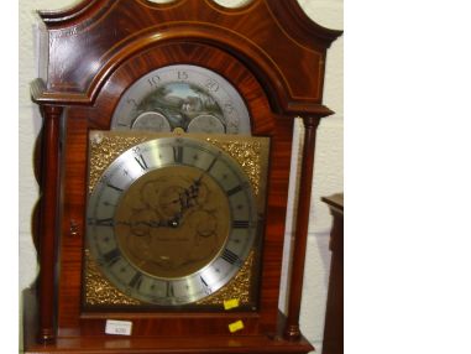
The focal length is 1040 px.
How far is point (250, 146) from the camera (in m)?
1.647
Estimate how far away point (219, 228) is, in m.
1.661
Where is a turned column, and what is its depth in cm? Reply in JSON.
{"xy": [47, 222], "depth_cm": 159.0}
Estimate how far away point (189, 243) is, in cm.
165.2
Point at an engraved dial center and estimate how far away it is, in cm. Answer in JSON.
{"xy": [172, 222], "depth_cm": 163.7}
